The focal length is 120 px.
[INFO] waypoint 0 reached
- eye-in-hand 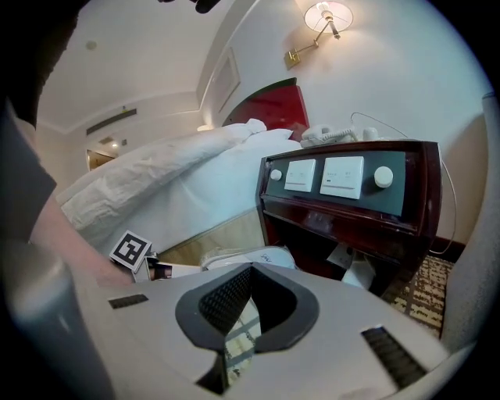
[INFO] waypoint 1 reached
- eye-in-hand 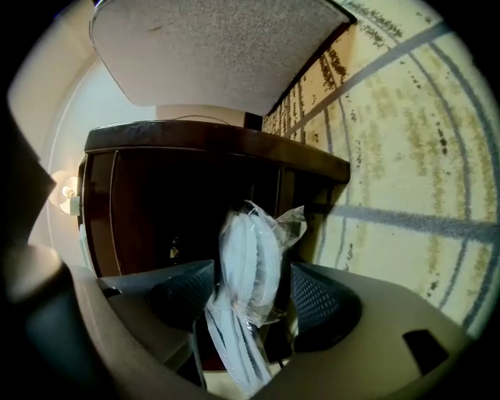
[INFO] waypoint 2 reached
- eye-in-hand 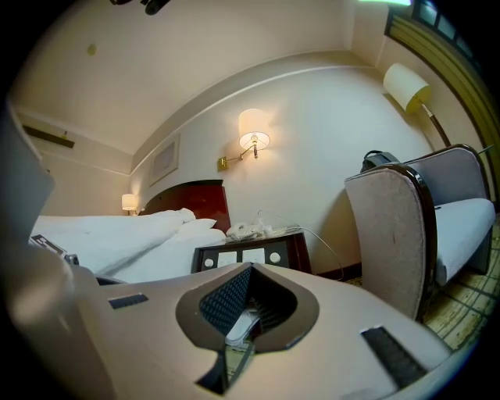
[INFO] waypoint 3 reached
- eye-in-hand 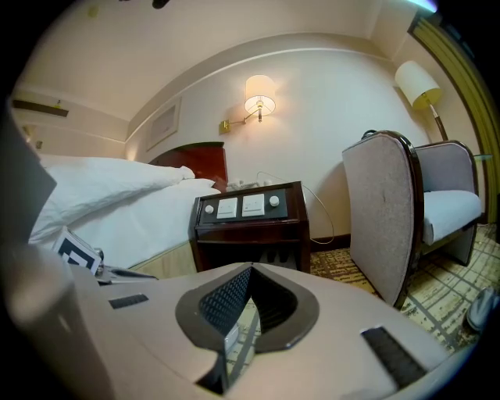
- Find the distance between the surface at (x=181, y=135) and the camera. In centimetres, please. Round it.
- 117 cm.
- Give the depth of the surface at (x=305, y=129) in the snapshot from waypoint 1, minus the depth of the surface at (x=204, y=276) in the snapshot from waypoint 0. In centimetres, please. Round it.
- 17 cm.
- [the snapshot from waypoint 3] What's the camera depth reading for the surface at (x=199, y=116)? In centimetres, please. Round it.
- 109 cm.
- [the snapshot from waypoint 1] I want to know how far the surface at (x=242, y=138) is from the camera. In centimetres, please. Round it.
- 11 cm.
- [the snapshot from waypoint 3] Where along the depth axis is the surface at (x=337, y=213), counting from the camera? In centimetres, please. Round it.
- 78 cm.
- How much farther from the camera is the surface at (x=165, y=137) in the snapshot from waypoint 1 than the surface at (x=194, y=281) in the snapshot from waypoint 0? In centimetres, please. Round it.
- 2 cm.
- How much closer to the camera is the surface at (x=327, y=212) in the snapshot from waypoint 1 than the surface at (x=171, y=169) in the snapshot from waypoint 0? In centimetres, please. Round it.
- 12 cm.
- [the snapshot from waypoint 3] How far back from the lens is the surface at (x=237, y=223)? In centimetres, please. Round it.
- 45 cm.
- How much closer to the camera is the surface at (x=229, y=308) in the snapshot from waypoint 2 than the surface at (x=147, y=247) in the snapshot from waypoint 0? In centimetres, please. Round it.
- 10 cm.
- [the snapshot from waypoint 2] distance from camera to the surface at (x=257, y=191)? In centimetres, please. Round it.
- 94 cm.
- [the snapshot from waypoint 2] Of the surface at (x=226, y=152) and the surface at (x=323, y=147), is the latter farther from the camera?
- No.
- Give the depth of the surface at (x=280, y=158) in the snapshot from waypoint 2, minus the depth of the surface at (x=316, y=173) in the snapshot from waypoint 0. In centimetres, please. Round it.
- 65 cm.
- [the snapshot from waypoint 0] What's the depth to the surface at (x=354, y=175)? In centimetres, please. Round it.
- 18 cm.
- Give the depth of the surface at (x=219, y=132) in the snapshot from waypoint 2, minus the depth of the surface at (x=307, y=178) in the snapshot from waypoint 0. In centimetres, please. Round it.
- 89 cm.
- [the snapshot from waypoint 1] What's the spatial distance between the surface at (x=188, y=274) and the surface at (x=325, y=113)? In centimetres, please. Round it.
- 31 cm.
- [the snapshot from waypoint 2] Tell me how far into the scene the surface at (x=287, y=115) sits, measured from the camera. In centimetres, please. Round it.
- 93 cm.
